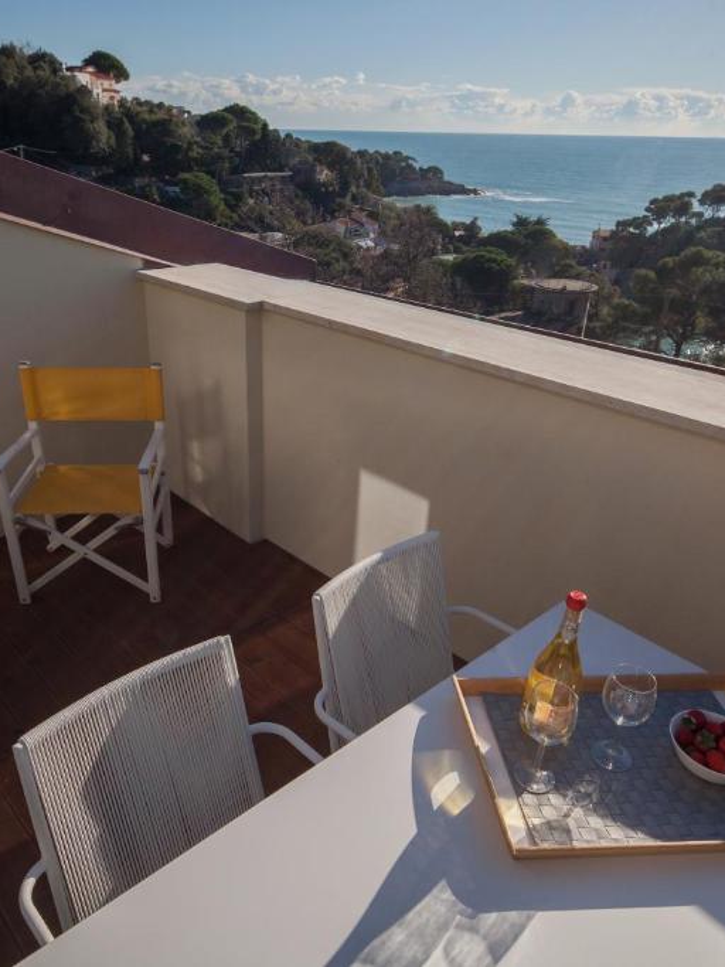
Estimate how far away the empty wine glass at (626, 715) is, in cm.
117.7
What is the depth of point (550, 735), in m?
1.108
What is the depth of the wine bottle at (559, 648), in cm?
119.3
